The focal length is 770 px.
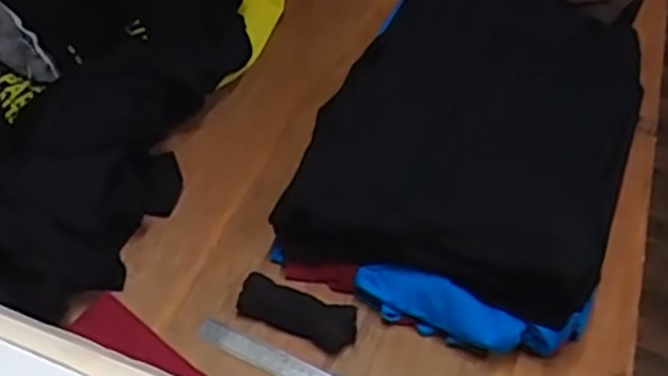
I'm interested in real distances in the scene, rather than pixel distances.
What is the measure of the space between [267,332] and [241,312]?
0.119ft

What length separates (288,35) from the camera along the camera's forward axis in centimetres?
115.5

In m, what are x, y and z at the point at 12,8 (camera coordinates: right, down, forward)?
(-0.392, -0.218, 0.918)

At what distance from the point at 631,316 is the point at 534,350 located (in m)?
0.140

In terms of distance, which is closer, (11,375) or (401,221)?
(11,375)

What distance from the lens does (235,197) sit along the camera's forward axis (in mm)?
936

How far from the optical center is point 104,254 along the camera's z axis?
845 mm

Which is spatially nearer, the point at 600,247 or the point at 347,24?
the point at 600,247

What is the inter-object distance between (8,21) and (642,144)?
82.4 cm

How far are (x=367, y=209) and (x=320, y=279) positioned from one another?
0.357ft

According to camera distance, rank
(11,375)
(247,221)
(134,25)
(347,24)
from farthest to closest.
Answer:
(347,24)
(134,25)
(247,221)
(11,375)

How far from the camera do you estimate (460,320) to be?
804 millimetres

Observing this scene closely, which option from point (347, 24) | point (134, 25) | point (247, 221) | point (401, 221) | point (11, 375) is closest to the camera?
point (11, 375)

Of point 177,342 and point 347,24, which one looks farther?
point 347,24

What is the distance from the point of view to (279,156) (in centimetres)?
95.8

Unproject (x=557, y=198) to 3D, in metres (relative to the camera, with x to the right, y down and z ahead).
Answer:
(0.259, 0.012, 0.907)

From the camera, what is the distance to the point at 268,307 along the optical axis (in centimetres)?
82.9

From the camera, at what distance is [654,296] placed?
5.816 ft

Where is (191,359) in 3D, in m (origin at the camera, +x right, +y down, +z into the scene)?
(-0.146, 0.175, 0.793)

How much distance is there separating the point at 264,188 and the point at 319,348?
223mm

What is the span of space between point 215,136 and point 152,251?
0.188 metres

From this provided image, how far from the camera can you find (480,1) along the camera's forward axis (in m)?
1.070

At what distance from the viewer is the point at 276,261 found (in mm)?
874
